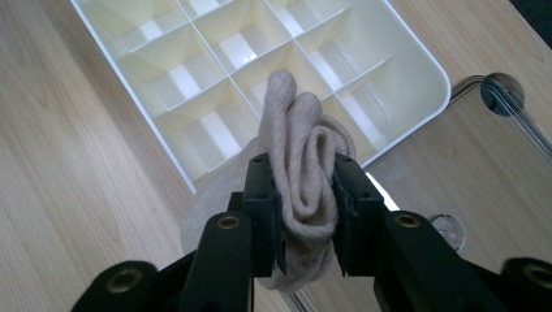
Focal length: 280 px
Between the rolled beige knit sock near [300, 156] and the spot at pixel [426, 51], which is further from where the shot was taken? Answer: the spot at pixel [426, 51]
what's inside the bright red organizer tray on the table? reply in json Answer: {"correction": "the organizer tray is white or cream, not red", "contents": "its compartments look empty"}
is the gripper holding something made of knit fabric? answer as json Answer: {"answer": "yes"}
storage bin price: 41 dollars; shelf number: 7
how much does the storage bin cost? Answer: the storage bin costs 41 dollars.
At what distance from the camera does the spot at pixel [115, 86] appear? [inches] Answer: 10.5 inches
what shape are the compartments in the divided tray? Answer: roughly rectangular
